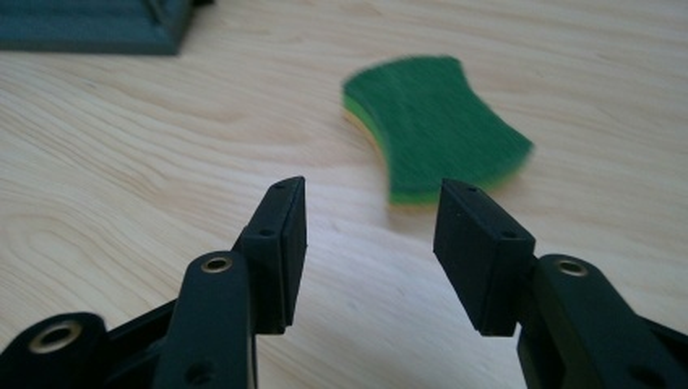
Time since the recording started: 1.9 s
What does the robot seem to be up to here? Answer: Reaching to pick up a sponge
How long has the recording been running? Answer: 1.9 seconds
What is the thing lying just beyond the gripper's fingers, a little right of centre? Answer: A green and yellow sponge
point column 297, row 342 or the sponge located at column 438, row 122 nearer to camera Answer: Point column 297, row 342
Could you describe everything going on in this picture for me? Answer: Two black gripper fingers reach in from the bottom of the view over a pale wood-grain surface. Just beyond them lies a sponge with a green top, curved in at the sides and yellow underneath. Part of a dark grey object shows in the top-left corner.
